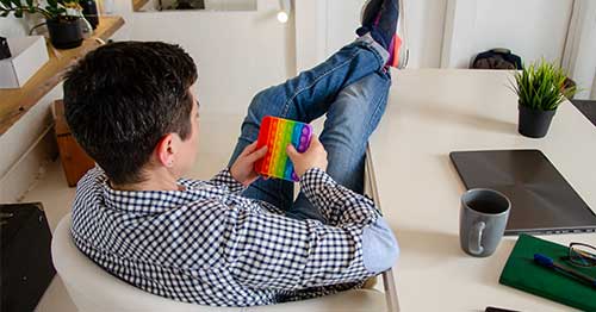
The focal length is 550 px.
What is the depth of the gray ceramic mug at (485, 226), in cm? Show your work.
Edges: (485, 188), (485, 257)
True size ≈ 11.3 cm
Size in the image = 257 - 188 = 69 px
Depth = focal length * true size / size in the image = 550 * 11.3 / 69 = 90.1 cm
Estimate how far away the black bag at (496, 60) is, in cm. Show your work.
Edges: (472, 59), (521, 61)
True size ≈ 24.7 cm
Size in the image = sqrt((521 - 472)^2 + (61 - 59)^2) = 49 px
Depth = focal length * true size / size in the image = 550 * 24.7 / 49 = 277.2 cm
